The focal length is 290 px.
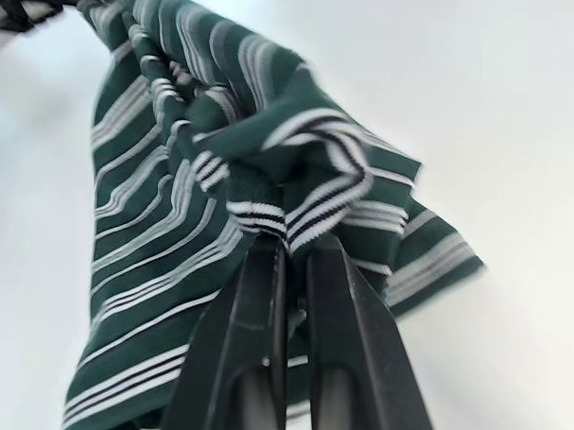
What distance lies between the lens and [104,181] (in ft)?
0.691

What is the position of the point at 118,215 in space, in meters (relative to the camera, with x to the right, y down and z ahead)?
(-0.114, 0.000, 0.195)

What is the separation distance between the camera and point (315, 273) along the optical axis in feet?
0.210

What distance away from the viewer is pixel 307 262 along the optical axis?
0.068 meters

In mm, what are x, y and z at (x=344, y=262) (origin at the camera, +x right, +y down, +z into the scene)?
(13, 11, 66)

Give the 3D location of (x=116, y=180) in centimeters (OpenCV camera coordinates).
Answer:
(-12.1, -2.4, 20.7)

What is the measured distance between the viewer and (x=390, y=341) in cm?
5.5

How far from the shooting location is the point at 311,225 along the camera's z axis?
73mm

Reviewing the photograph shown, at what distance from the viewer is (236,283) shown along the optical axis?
2.45 inches

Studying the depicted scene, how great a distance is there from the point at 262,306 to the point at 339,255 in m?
0.022

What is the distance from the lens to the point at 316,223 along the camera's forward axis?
0.238 feet

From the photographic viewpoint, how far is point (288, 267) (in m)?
0.073

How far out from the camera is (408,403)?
48 mm
